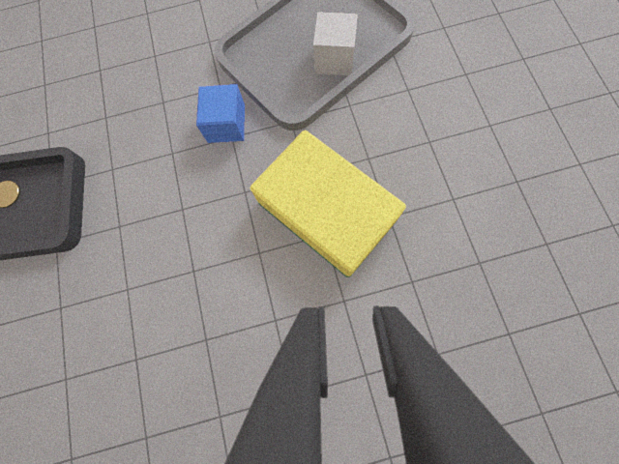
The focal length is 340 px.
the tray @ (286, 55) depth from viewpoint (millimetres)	287
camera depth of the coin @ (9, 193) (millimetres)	264
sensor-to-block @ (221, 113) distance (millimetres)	247
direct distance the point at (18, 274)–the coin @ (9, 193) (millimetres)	64
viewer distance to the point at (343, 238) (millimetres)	214
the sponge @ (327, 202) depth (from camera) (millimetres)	221
